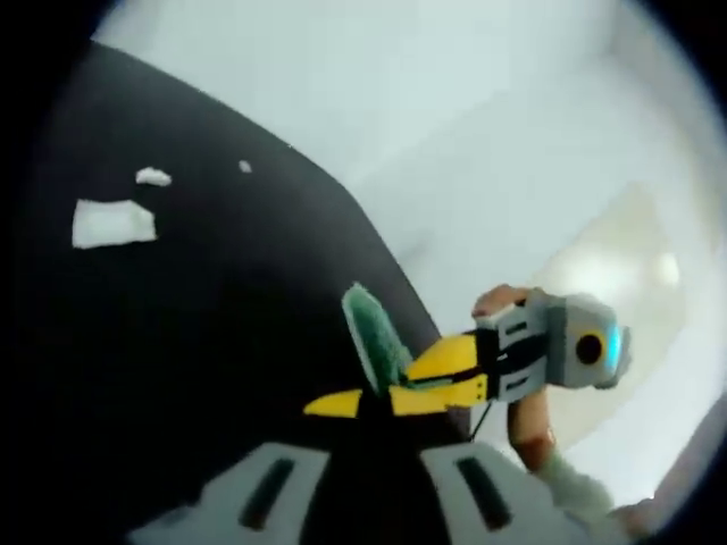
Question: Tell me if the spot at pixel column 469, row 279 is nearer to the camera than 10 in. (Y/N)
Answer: N.

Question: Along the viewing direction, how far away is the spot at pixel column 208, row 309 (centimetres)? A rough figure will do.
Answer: 11 cm.

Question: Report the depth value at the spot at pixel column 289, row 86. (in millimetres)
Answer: 324 mm.

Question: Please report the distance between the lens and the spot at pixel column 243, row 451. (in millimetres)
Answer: 78 mm.

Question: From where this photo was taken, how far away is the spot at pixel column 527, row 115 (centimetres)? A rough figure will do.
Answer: 52 cm.

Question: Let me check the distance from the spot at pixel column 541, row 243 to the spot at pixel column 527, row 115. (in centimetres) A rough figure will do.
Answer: 43 cm.

